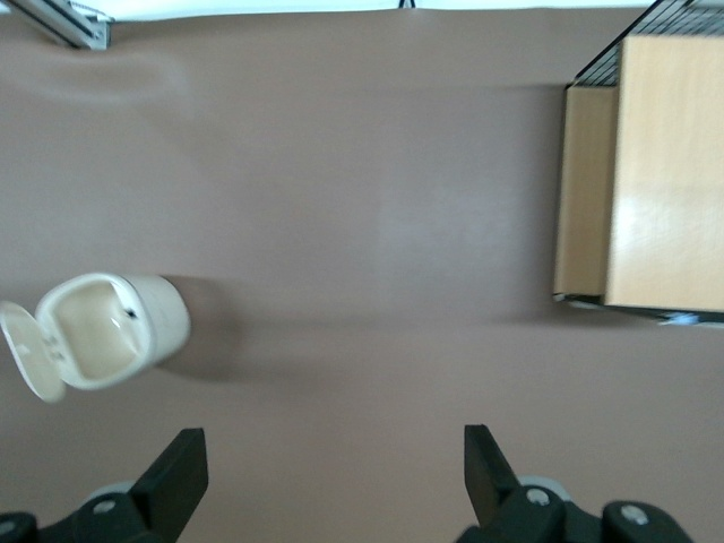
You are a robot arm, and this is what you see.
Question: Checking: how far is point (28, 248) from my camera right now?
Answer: 654 mm

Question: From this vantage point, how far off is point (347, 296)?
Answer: 636 mm

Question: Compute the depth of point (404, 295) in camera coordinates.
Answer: 632 mm

